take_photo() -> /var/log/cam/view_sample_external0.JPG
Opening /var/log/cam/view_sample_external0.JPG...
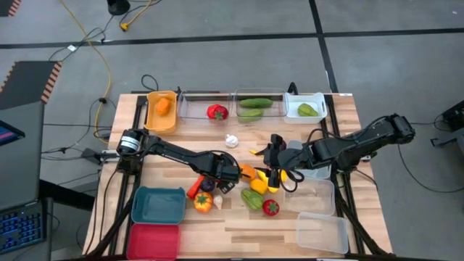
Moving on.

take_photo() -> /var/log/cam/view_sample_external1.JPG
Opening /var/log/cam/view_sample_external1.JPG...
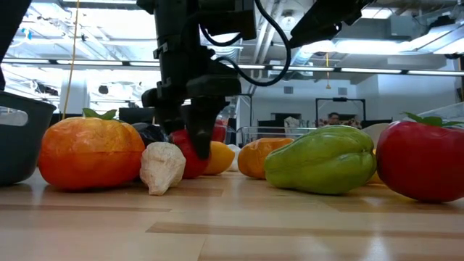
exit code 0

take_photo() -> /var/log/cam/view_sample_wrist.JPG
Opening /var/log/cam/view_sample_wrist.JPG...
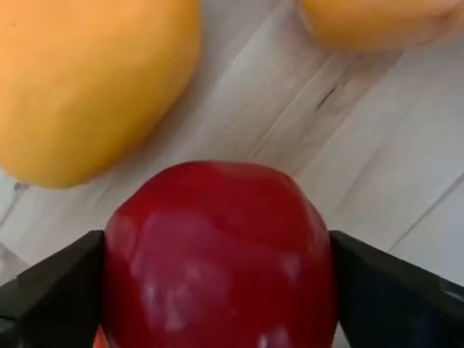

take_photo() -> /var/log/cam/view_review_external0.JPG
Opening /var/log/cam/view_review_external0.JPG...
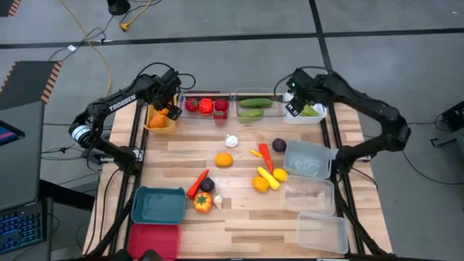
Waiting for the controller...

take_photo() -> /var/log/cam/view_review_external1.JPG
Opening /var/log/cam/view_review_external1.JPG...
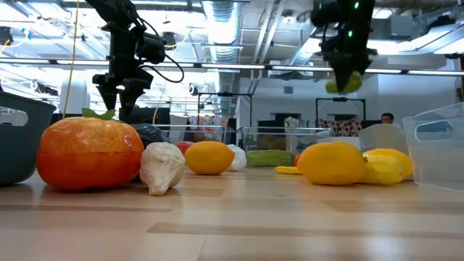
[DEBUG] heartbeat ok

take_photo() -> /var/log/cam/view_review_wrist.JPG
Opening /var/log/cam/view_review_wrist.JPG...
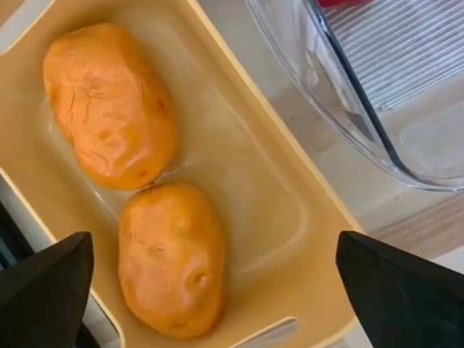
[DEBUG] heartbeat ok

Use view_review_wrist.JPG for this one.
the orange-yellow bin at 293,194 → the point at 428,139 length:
7.9 cm.
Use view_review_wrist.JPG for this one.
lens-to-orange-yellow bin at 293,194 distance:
23.3 cm.
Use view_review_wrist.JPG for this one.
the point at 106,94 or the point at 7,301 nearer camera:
The point at 7,301.
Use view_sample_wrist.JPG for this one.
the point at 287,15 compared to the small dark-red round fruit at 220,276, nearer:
The small dark-red round fruit at 220,276.
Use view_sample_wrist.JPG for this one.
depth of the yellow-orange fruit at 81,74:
8.4 cm.
